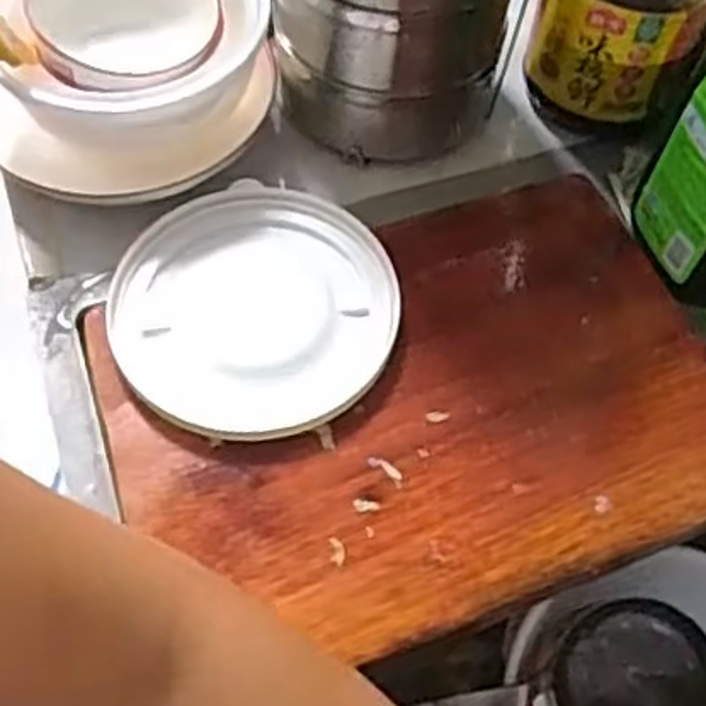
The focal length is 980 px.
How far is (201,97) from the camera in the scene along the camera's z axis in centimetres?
56.7

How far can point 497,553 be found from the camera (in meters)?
0.521

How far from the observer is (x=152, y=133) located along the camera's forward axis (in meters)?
0.586

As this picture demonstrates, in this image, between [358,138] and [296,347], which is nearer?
[296,347]

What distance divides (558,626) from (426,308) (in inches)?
7.59

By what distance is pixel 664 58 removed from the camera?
1.960 feet

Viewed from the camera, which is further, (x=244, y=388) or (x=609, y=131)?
(x=609, y=131)

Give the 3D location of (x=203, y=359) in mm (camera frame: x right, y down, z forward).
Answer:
(-84, 2, 562)

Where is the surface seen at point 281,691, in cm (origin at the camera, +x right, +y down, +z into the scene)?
(-2.1, 10.0, 31.7)

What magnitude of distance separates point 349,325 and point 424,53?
0.548 feet

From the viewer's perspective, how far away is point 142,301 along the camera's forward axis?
59.2 cm

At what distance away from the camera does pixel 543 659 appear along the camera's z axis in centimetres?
56.9

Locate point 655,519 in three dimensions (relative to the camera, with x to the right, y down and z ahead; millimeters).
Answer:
(162, 88, 536)

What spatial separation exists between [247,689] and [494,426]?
27.9 cm

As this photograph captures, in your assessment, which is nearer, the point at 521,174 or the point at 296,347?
the point at 296,347

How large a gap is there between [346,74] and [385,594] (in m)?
0.295

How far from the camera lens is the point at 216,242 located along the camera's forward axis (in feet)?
1.996

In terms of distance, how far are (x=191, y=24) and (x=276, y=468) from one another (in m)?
0.279

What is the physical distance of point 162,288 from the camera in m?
0.596

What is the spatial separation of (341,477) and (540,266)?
187 mm

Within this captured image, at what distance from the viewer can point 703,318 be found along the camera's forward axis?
605mm
